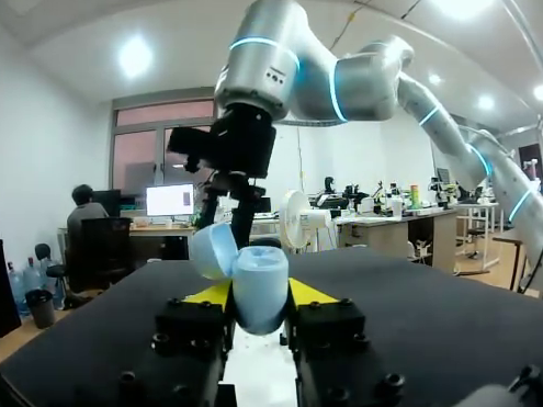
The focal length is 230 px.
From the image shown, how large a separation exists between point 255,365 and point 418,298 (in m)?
0.258

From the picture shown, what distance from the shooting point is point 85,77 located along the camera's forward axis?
173.3cm

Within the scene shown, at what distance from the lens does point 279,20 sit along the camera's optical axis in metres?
0.227

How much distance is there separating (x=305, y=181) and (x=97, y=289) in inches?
100.92

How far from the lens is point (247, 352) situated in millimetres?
202

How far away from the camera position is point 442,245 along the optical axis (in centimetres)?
150.6

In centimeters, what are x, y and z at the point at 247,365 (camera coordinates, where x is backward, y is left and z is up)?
(-17.8, 2.0, -15.4)

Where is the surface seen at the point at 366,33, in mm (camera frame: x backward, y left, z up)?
(-1679, -977, 1660)

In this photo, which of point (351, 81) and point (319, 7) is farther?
point (319, 7)

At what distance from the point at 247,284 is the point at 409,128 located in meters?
3.824

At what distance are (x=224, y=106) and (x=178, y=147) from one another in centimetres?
7.8

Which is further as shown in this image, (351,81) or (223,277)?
(351,81)

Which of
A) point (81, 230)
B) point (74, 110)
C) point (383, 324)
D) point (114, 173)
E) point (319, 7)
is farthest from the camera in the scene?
point (114, 173)

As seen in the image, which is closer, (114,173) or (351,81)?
(351,81)

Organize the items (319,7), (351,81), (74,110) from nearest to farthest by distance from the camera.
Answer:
(351,81) < (319,7) < (74,110)

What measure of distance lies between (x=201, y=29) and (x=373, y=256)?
220.5cm

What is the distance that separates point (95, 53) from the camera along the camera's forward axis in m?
1.442

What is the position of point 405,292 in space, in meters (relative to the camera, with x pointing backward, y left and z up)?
(-0.313, -0.221, -0.147)

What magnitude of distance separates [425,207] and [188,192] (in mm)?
2189

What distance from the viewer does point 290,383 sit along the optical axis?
0.150m

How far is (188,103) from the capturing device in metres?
2.806

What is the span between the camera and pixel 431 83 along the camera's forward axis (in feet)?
7.886

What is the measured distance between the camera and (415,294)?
29.6 centimetres
